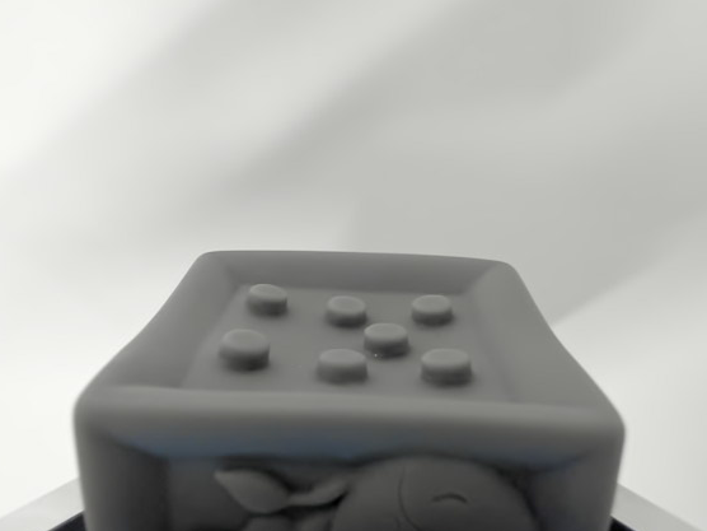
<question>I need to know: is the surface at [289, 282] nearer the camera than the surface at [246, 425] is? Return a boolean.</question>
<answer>false</answer>
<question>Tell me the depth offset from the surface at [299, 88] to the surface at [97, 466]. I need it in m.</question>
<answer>Depth difference is -0.084 meters.</answer>
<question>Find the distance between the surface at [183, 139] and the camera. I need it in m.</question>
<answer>That's 0.159 meters.</answer>
